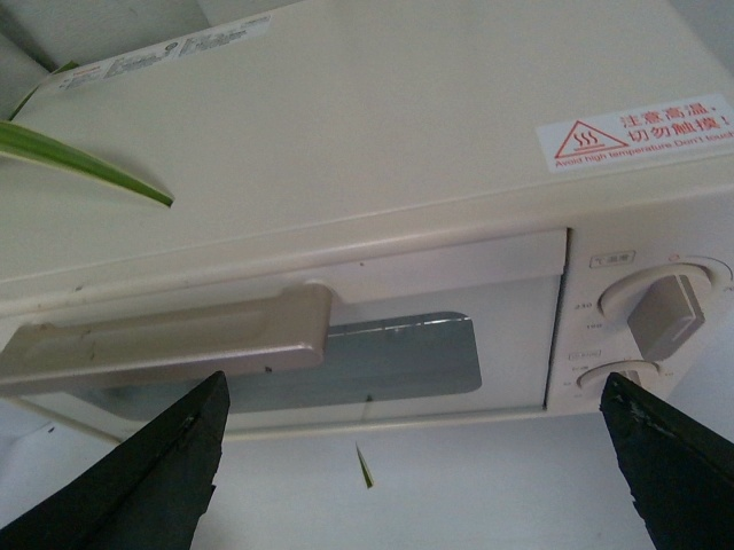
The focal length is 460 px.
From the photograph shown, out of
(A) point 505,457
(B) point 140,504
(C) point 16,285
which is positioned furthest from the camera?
(A) point 505,457

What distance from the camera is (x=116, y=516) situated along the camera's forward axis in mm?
62

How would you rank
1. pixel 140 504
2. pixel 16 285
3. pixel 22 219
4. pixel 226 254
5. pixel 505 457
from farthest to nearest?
pixel 505 457, pixel 22 219, pixel 16 285, pixel 226 254, pixel 140 504

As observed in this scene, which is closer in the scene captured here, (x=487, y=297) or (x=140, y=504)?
(x=140, y=504)

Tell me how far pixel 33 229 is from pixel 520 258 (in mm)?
199

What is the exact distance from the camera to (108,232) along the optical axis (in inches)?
7.07

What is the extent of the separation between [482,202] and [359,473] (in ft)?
0.74

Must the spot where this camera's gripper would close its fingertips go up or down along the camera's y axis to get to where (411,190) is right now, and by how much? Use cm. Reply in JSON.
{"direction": "up", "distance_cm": 5.2}

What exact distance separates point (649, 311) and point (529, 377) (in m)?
0.08

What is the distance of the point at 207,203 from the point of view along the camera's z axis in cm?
17.4

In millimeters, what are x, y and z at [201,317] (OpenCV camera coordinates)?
(-58, 13, 159)

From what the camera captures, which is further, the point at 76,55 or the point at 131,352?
the point at 76,55

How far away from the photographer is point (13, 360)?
17.0cm

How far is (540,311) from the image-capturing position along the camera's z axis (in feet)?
0.57

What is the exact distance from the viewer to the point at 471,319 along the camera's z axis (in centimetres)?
17.8

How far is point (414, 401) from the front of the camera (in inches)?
9.96

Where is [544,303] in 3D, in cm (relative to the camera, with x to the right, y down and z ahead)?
(6.5, 0.8, 16.9)

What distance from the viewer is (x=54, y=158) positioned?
0.17m

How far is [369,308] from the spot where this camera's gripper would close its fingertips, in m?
0.07

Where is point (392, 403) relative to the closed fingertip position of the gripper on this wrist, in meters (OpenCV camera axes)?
(0.006, 0.047, 0.157)

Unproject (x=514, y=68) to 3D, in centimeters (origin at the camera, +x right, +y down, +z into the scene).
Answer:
(5.7, -8.2, 17.4)

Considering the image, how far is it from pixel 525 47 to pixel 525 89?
2.9cm

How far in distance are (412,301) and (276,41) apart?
0.17m

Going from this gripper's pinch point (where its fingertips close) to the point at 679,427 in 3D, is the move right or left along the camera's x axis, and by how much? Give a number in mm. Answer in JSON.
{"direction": "right", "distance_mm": 47}

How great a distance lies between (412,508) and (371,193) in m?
0.22

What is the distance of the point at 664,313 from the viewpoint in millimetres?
149

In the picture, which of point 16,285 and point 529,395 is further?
point 529,395
